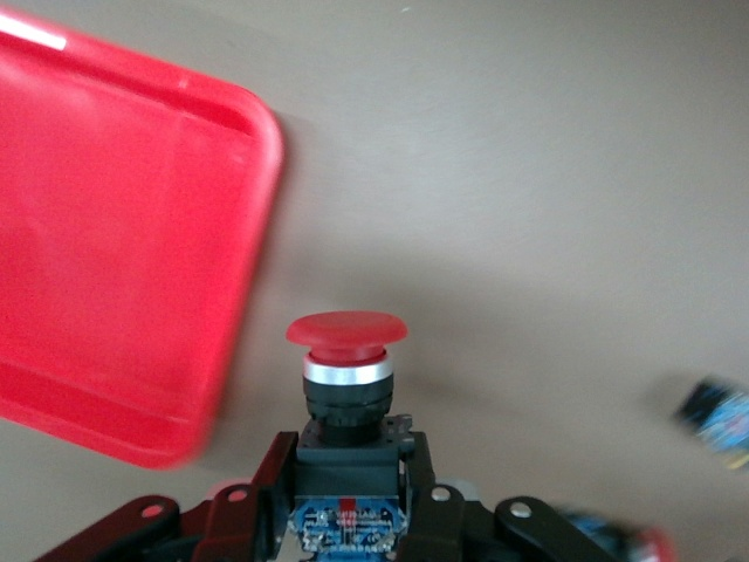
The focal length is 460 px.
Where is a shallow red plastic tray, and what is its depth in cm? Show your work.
Location: (142, 163)
Edge pixels: (49, 432), (148, 57)
Span in the image = √((148 - 49)² + (432 - 57)²) = 388 px
Actual span ≈ 26.1 cm
Depth = focal length × actual span / span in the image = 460 × 26.1 / 388 = 30.9 cm
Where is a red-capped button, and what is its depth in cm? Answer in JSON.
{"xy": [344, 338], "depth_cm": 13.8}
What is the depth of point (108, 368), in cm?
33.5
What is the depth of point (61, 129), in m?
0.31
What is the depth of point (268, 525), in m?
0.12
